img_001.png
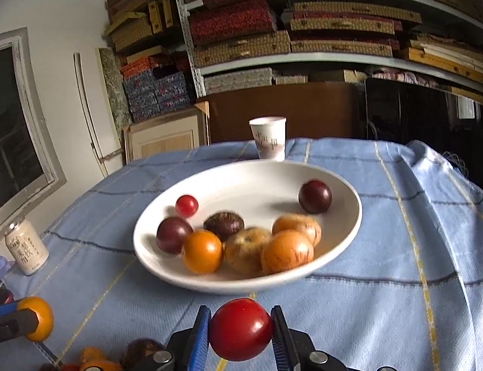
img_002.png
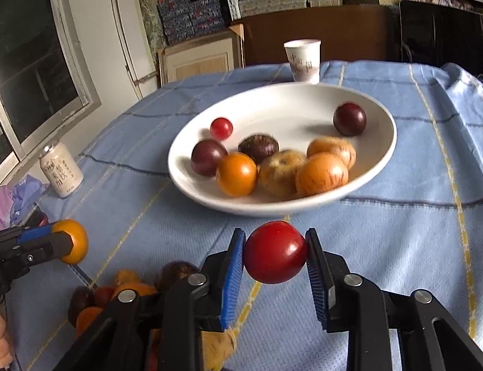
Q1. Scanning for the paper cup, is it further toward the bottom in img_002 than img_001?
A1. no

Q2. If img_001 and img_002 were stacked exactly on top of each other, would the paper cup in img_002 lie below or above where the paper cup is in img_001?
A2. above

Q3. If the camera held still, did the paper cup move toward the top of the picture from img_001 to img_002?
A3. yes

